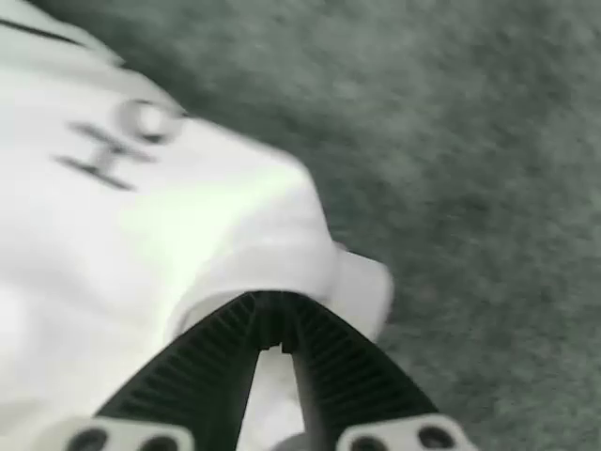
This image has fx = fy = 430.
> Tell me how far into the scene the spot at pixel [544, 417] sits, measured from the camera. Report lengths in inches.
6.8 in
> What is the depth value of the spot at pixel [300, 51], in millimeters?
145 mm
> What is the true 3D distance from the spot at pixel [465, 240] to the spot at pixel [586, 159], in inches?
2.2 in
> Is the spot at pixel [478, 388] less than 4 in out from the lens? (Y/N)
N
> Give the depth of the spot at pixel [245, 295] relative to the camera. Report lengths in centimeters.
12.7 cm
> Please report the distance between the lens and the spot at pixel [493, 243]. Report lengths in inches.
6.4 in
